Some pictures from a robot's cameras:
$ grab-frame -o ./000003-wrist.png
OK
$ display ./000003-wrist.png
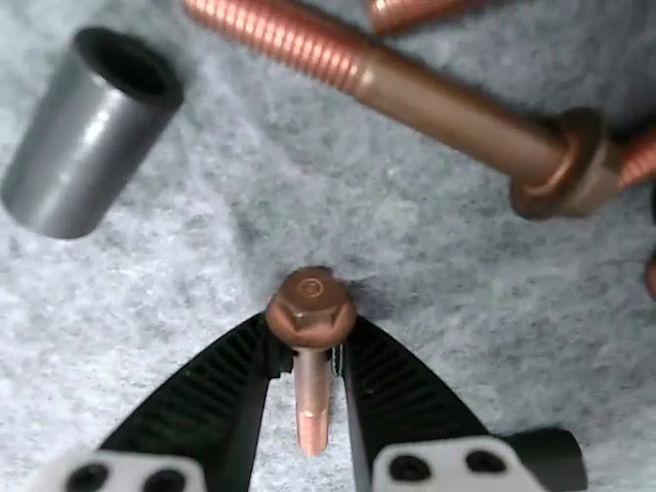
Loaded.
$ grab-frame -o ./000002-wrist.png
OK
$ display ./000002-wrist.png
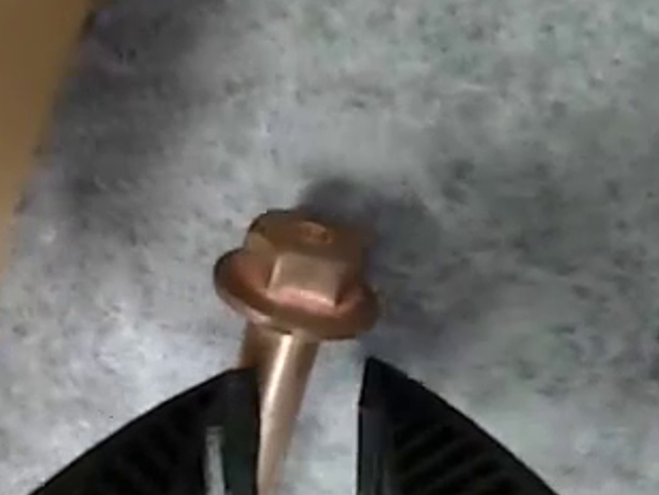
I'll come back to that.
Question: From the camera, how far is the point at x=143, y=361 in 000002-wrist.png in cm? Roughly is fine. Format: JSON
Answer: {"value_cm": 17}

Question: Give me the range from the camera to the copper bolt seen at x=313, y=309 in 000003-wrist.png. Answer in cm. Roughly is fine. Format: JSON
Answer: {"value_cm": 11}

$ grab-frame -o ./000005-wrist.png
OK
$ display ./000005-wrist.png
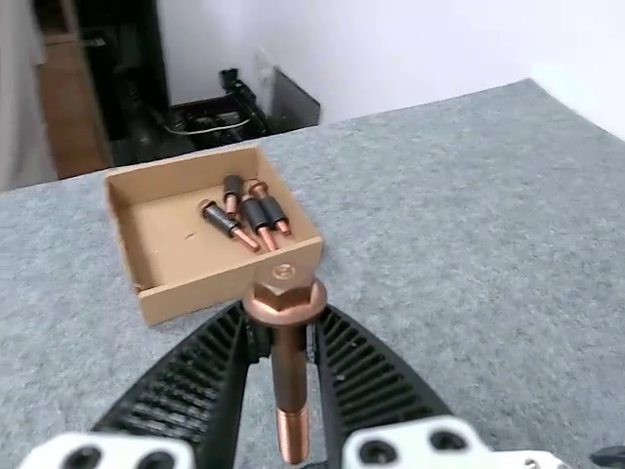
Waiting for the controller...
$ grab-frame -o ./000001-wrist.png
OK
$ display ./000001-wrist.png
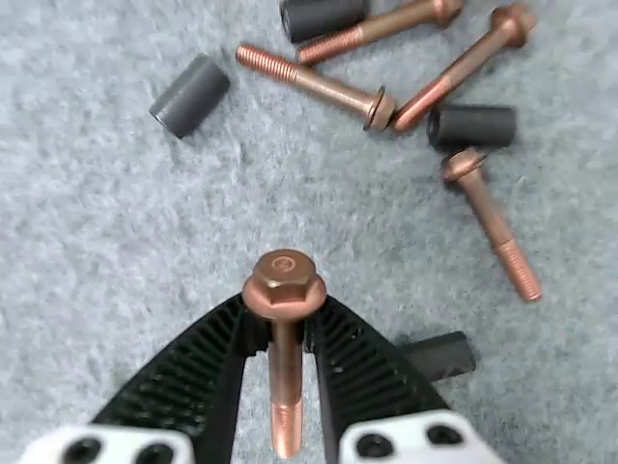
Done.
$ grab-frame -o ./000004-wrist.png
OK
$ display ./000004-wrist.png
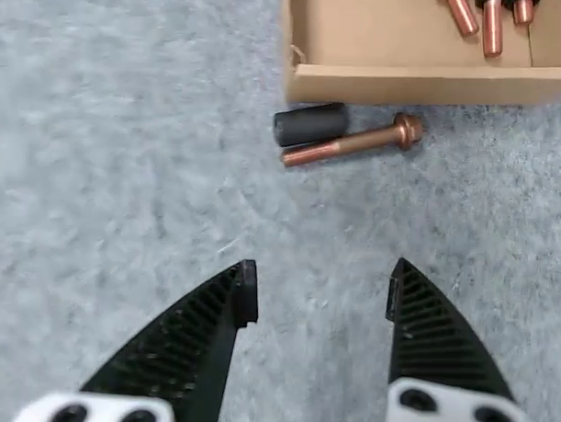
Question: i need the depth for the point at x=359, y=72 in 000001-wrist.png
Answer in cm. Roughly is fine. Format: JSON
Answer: {"value_cm": 22}

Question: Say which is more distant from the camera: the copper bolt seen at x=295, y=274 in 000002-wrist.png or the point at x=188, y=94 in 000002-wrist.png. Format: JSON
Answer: {"value": "point at x=188, y=94 in 000002-wrist.png"}

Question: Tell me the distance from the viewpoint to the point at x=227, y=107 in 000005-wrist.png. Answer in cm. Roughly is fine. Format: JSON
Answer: {"value_cm": 168}

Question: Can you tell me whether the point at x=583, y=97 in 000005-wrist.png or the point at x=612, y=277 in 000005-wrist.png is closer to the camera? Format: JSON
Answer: {"value": "point at x=612, y=277 in 000005-wrist.png"}

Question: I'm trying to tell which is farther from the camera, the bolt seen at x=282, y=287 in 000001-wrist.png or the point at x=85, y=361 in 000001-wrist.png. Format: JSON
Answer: {"value": "point at x=85, y=361 in 000001-wrist.png"}

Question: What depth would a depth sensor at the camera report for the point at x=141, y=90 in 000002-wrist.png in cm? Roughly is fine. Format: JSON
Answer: {"value_cm": 16}

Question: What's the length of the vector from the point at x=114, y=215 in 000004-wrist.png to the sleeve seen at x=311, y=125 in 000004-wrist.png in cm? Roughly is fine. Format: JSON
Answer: {"value_cm": 11}

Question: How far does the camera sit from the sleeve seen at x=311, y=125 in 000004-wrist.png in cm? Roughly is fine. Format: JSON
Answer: {"value_cm": 22}

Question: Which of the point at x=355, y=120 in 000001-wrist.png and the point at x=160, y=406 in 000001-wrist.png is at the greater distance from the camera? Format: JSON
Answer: {"value": "point at x=355, y=120 in 000001-wrist.png"}

